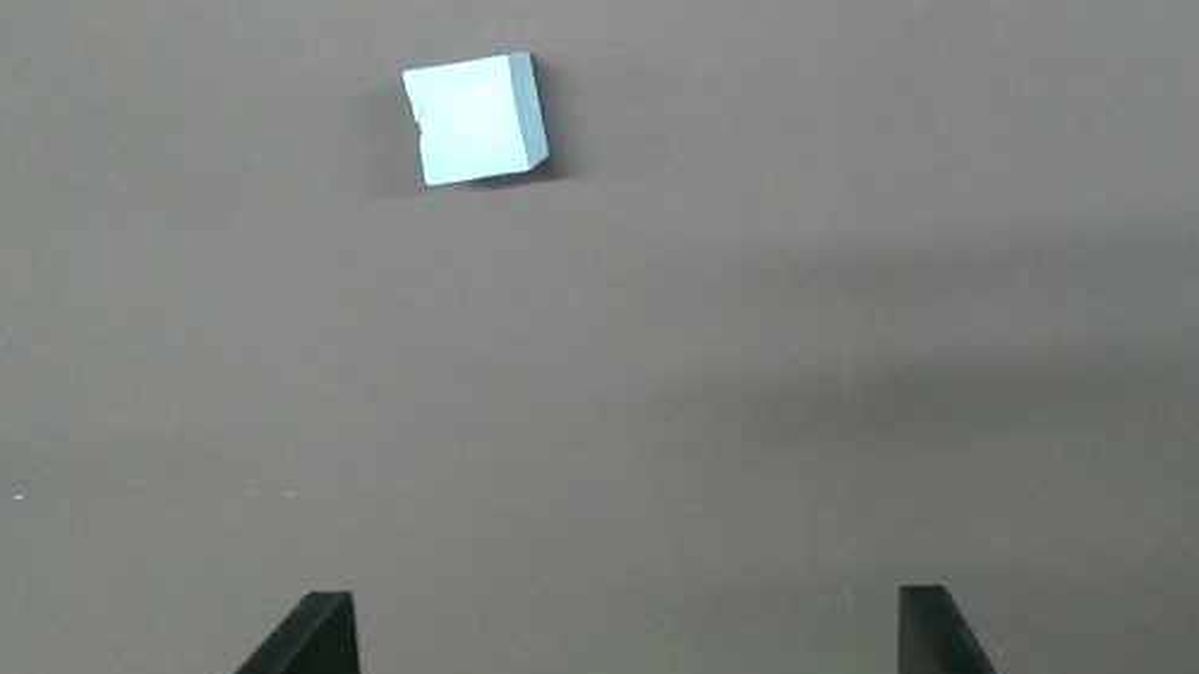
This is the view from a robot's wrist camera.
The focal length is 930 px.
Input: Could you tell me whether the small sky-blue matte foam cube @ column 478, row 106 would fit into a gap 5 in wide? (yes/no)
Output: Yes.
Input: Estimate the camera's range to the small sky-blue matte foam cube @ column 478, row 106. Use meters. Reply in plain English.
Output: The small sky-blue matte foam cube @ column 478, row 106 appears at a camera distance of 0.494 m.
